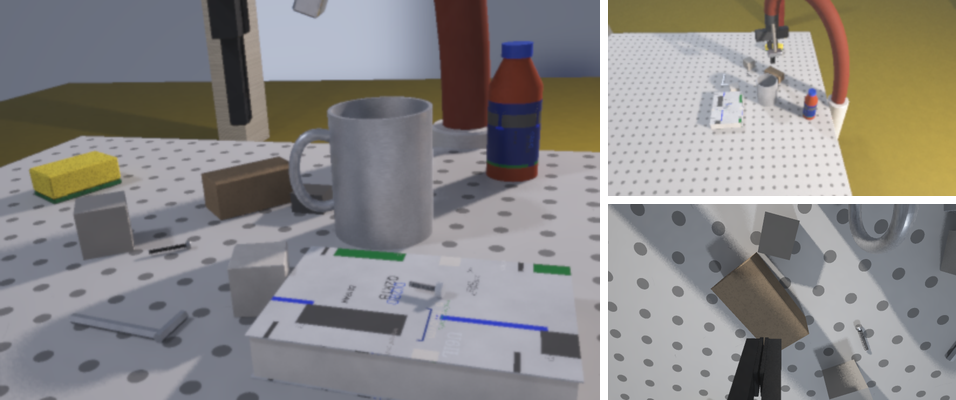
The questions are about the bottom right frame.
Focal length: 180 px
the bolt at [861, 336] or the box at [762, 302] nearest fingertips	the box
tip-to-block at [777, 235] offset	8 millimetres to the right; 66 millimetres up; 67 millimetres forward
